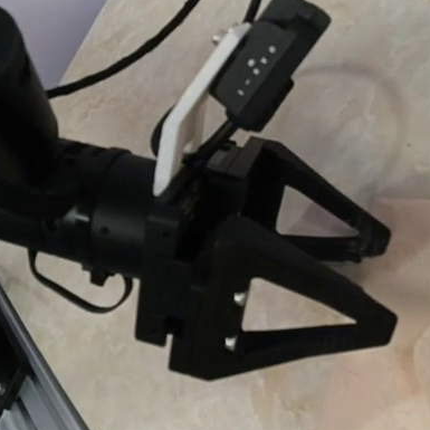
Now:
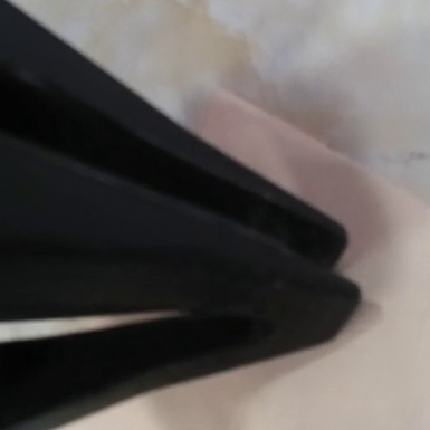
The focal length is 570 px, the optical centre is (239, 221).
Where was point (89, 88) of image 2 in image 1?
moved
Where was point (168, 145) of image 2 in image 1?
moved
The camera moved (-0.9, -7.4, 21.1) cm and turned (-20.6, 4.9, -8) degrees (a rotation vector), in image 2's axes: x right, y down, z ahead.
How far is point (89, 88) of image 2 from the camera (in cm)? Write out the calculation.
In image 1: it moved, so can't triangulate
Depth by eye ≈ 7.5 cm
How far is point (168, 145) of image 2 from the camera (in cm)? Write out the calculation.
In image 1: it moved, so can't triangulate
Depth by eye ≈ 7.9 cm
